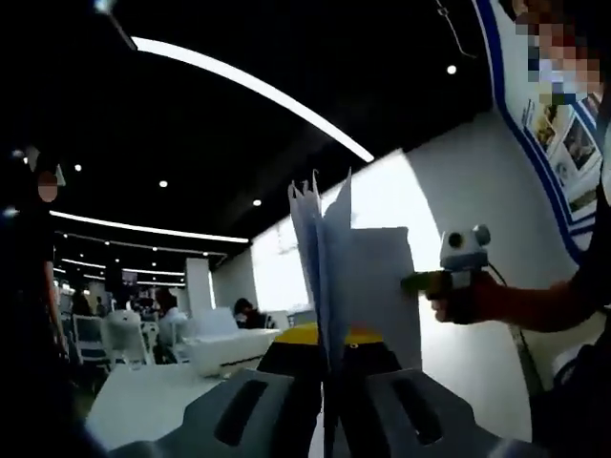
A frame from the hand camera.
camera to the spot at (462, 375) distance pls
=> About 58.0 inches.
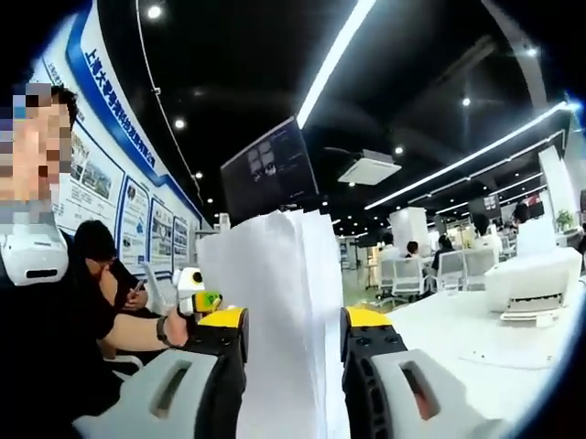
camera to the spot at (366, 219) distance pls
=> About 217.2 inches.
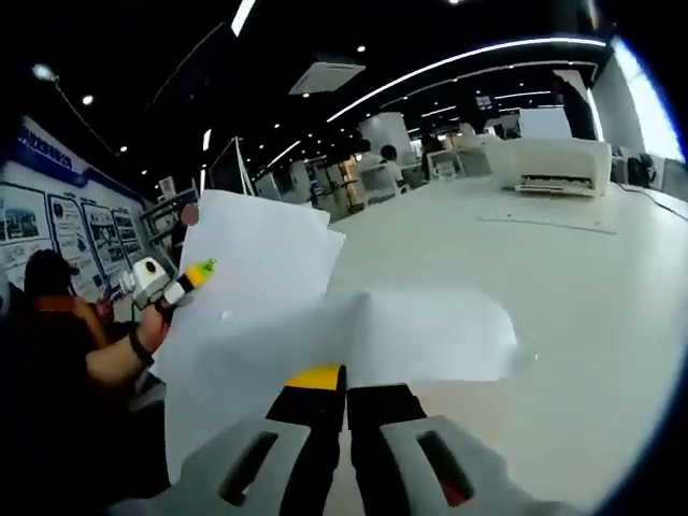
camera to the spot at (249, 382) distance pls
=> About 7.1 inches.
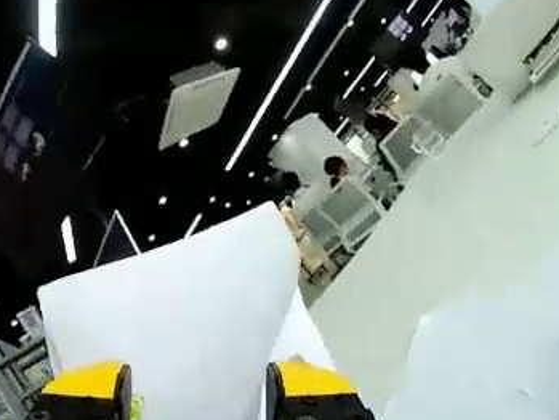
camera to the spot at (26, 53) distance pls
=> About 22.0 inches.
